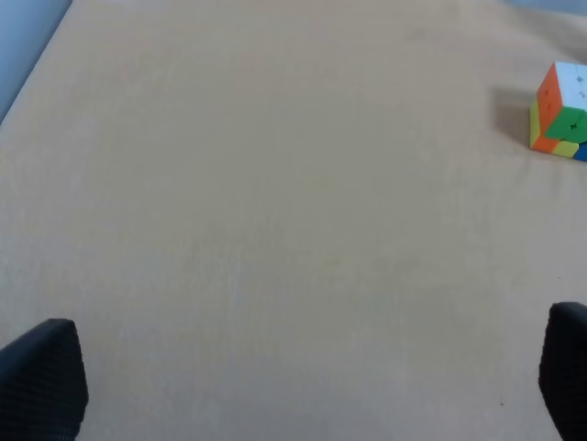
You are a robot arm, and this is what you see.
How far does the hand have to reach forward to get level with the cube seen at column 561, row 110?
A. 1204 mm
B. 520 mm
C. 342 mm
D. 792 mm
C.
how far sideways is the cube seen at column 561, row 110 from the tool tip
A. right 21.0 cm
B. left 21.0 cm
A.
